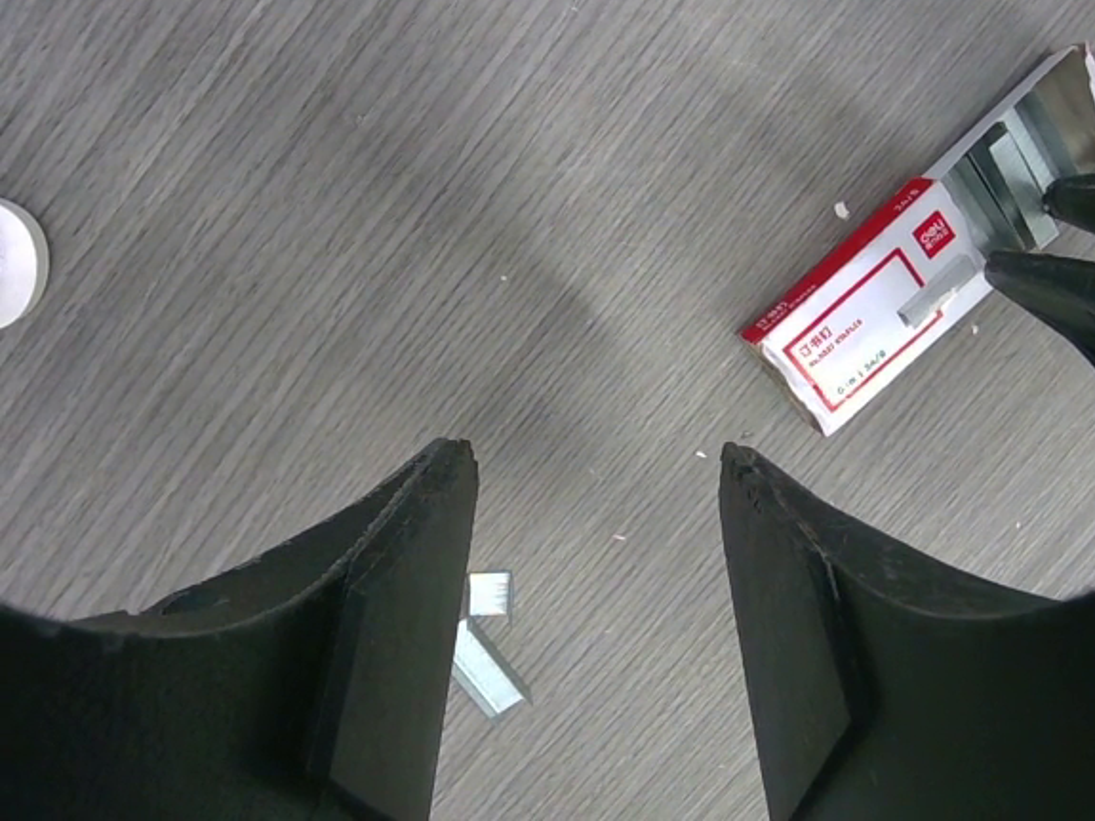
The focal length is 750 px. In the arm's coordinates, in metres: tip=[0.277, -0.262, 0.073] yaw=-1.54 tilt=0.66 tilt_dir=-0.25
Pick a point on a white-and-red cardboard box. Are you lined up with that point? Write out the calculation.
White-and-red cardboard box: at (840, 340)
Going straight down, the gripper lands at: (551, 382)
Gap right in the picture: about 0.078 m
Gap up in the picture: about 0.011 m
Picture right, in the arm's axes = (cos(yaw), sin(yaw)) = (cos(-1.54), sin(-1.54)) = (0.031, -1.000)
Picture up, in the arm's axes = (-sin(yaw), cos(yaw)) = (1.000, 0.031)
Move = gap right * picture right + gap up * picture up = 0.078 * (0.031, -1.000) + 0.011 * (1.000, 0.031) = (0.013, -0.078) m
New position = tip + move = (0.277, -0.262) + (0.013, -0.078) = (0.290, -0.340) m
Length of the move = sqrt(0.013^2 + (-0.078)^2) = 0.079 m
Lined up (within 0.02 m)? 0.079 >= 0.02, so no
